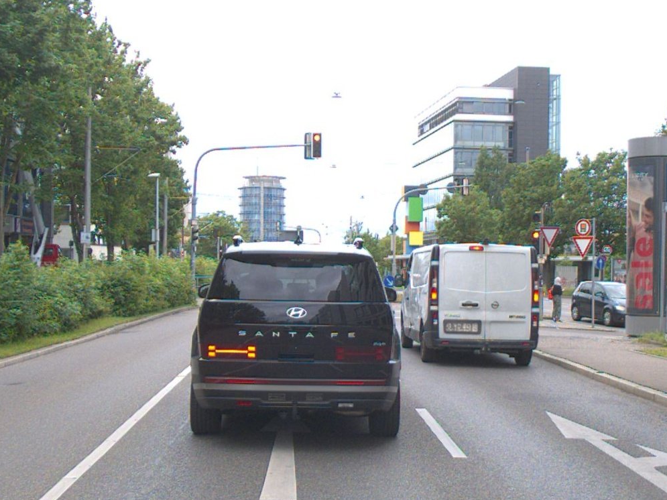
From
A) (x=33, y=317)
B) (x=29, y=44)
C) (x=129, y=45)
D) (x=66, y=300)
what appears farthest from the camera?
(x=129, y=45)

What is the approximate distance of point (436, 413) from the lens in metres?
11.3

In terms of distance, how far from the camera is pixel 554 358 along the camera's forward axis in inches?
740

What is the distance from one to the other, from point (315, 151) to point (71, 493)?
34.6m

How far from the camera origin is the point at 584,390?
1413 cm

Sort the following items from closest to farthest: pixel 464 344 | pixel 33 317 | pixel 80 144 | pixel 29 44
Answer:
pixel 464 344 → pixel 33 317 → pixel 29 44 → pixel 80 144

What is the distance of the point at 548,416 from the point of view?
11.3 meters

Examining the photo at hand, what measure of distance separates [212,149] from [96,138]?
15.6m

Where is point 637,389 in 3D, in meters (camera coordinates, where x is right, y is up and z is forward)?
(3.95, -1.73, 14.01)

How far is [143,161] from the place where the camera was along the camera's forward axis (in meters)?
62.4

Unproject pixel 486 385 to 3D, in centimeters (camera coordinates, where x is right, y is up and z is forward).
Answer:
(202, -172, 1431)

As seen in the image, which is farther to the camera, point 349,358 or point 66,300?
point 66,300

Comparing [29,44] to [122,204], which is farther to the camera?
[122,204]

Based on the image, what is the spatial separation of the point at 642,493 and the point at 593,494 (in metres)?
0.36

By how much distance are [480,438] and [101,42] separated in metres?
48.3

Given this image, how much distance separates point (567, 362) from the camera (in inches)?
696

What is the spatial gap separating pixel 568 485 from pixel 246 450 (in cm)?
266

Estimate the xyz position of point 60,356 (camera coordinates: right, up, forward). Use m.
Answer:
(-4.88, -1.81, 19.35)

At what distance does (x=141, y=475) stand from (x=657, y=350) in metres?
13.7

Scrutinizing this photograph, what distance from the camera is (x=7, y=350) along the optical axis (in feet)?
61.4

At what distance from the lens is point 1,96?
113 ft

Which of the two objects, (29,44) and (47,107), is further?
(47,107)

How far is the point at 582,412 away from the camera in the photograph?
462 inches
